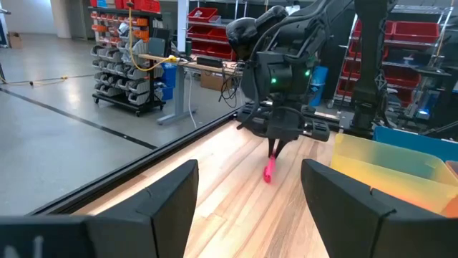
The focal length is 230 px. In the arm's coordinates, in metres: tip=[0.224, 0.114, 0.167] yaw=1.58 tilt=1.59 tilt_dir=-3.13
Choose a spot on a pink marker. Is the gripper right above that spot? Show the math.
Pink marker: pixel (271, 166)
Spot straight below the gripper: below the image
Error right in the image ≈ 0.085 m
Error up in the image ≈ 0.316 m
Image right, in the arm's axes = (cos(yaw), sin(yaw)) = (cos(1.58), sin(1.58)) = (-0.009, 1.000)
Image up, in the arm's axes = (-sin(yaw), cos(yaw)) = (-1.000, -0.009)
Move = error right × image right + error up × image up = 0.085 × (-0.009, 1.000) + 0.316 × (-1.000, -0.009) = (-0.317, 0.082) m
New position = tip + move = (0.224, 0.114) + (-0.317, 0.082) = (-0.093, 0.196) m
Distance to move = √((-0.317)² + 0.082²) = 0.327 m
Lined up (within 0.02 m)? 0.327 ≥ 0.02, so no
